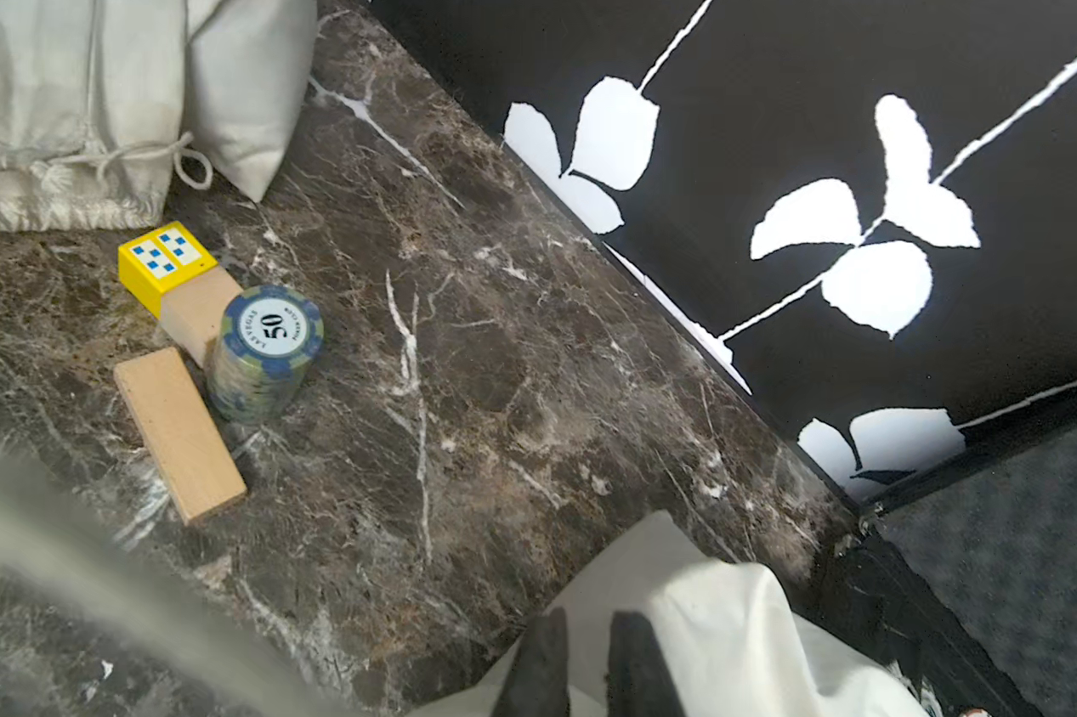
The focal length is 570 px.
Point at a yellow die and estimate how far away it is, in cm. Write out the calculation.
Position in the image: (161, 260)
Edges: (139, 237), (179, 283)
Size in the image = sqrt((179 - 139)**2 + (283 - 237)**2) = 61 px
Real size ~ 2.8 cm
Depth = focal length * real size / size in the image = 570 * 2.8 / 61 = 26.2 cm
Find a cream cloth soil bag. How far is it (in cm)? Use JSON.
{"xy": [110, 30], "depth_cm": 25.8}
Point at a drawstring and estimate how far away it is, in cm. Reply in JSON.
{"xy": [144, 150], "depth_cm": 24.4}
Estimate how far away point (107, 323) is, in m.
0.273
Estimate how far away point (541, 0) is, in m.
0.451
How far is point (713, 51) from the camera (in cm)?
41.5
